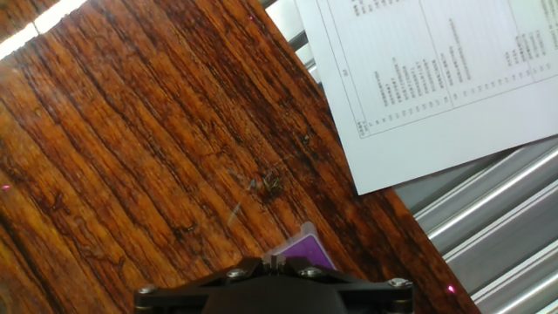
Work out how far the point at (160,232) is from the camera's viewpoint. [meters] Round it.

0.31 m.

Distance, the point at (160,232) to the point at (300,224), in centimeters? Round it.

They're about 11 cm apart.

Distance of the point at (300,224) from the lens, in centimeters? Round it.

Roughly 31 cm.

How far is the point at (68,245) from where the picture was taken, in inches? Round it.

Approximately 12 in.

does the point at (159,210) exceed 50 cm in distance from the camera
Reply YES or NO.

NO.

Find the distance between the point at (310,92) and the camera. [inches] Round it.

I'd estimate 12 in.

